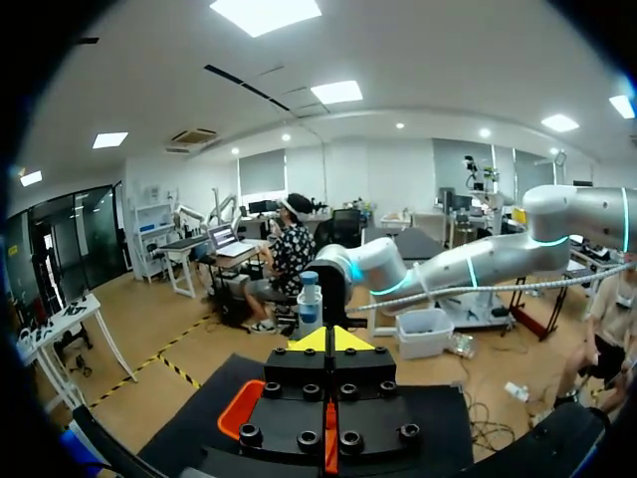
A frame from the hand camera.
(1) Let me know the depth of pixel (x=399, y=134). Answer in feet.
Solution: 13.3 feet
(2) What's the distance from my viewpoint to pixel (x=420, y=376)? Answer in feet.
Solution: 4.0 feet
(3) If you stretched a string from pixel (x=502, y=262) straight to pixel (x=439, y=358), how long would it be? Answer in feet.
Solution: 4.7 feet
(4) Depth check: is pixel (x=337, y=203) in front of pixel (x=439, y=358) from the camera's point of view? Yes or no?
Solution: No
(5) Length of the straight line joining pixel (x=399, y=134) and pixel (x=337, y=203)? Answer in feet.
Solution: 7.2 feet
(6) depth check: pixel (x=280, y=105) vs pixel (x=216, y=336), which is farther
Solution: Pixel (x=280, y=105)
(7) How far is pixel (x=502, y=262) from me, looking through this camera? Answer in feet.
Solution: 1.0 feet
(8) How far is pixel (x=420, y=376) located from pixel (x=280, y=105)? Answer in feet.
Solution: 11.8 feet
